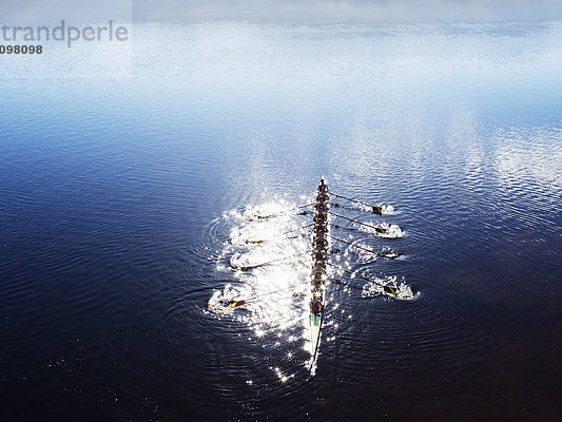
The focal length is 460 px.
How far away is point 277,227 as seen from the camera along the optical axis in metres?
44.2

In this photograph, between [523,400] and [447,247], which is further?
[447,247]

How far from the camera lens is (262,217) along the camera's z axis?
4523cm

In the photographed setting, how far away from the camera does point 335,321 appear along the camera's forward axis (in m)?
32.4

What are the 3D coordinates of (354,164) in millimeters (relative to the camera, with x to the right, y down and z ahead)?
(9319, -5912, 58222)

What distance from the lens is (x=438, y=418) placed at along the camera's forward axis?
26.2 meters

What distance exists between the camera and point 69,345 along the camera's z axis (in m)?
31.0

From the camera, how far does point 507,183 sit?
51.8m

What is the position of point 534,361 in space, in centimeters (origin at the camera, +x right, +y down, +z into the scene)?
(1630, 968, 2955)

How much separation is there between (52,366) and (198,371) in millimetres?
9293

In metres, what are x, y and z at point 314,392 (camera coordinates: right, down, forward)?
(2.02, 10.83, 27.55)

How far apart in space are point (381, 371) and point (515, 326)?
429 inches

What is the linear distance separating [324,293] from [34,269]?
77.2ft

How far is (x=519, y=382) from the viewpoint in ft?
92.1

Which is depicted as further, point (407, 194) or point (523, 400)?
point (407, 194)

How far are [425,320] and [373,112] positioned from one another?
51.5 m

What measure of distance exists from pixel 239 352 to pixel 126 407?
738cm

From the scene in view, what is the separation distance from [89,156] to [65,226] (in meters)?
19.0

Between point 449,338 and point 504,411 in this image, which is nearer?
point 504,411

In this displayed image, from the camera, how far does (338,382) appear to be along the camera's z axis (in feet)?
92.3

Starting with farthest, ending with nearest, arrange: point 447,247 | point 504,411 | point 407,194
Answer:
point 407,194
point 447,247
point 504,411

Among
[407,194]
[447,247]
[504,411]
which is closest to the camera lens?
[504,411]

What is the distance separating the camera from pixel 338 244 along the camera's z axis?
1626 inches
